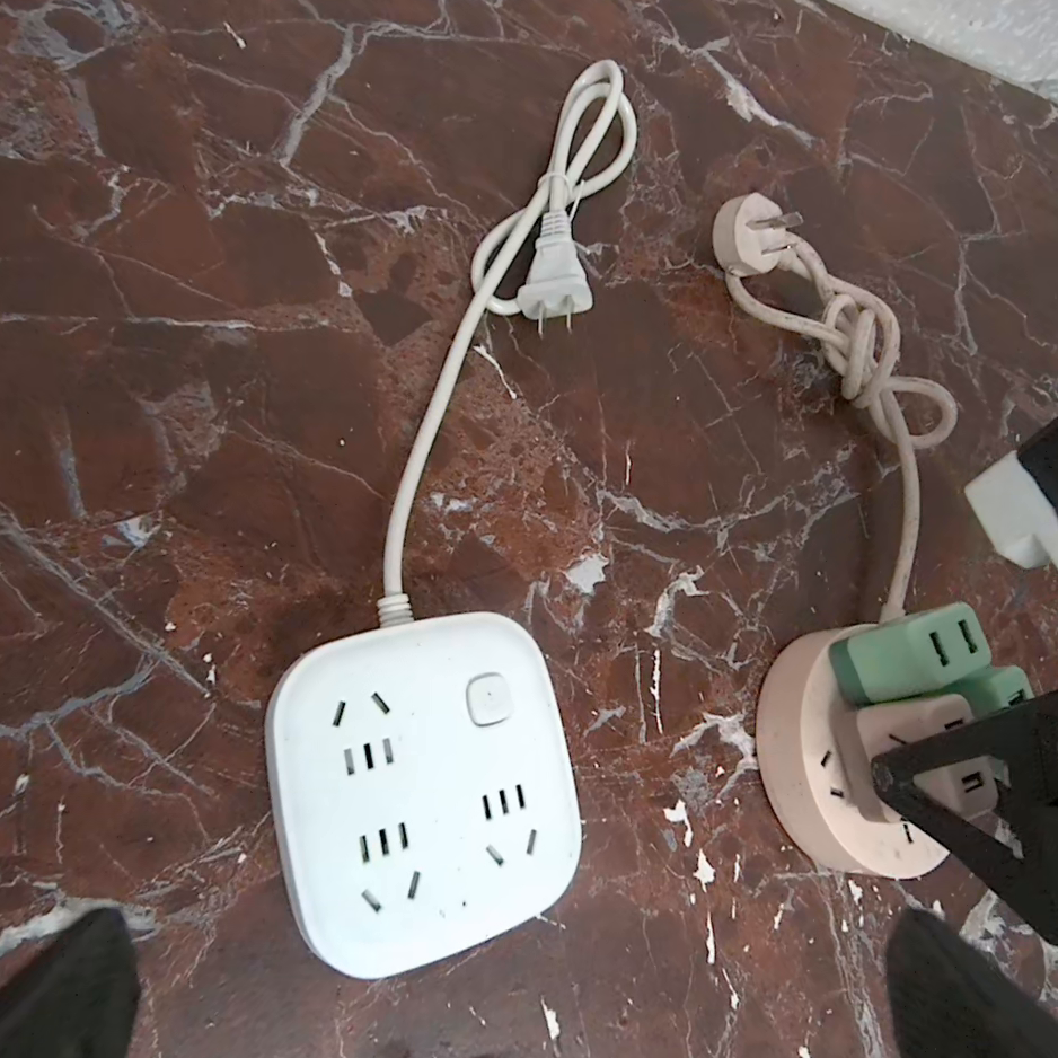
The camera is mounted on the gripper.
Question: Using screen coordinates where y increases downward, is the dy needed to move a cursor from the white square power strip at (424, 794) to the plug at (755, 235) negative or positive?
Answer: Negative

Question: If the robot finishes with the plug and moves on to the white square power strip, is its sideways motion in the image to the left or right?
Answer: Left

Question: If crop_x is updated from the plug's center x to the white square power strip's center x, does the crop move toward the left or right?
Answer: Left

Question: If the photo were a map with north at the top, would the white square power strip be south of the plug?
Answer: Yes

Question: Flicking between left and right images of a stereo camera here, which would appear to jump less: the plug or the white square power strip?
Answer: The plug

